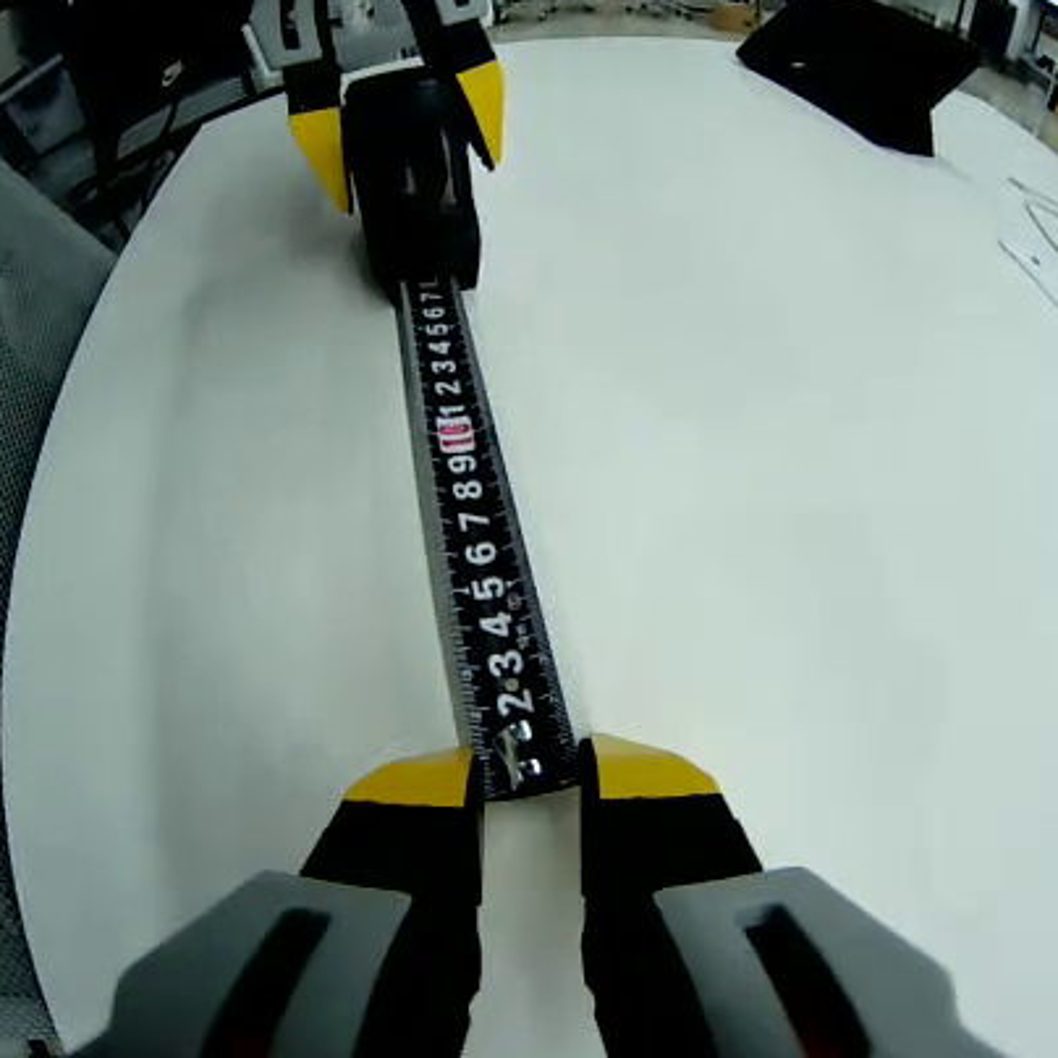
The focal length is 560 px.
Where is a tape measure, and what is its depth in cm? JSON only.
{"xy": [514, 718], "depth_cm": 11.7}
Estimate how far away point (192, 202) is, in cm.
30.6
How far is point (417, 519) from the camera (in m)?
0.163
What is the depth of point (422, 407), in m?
0.169
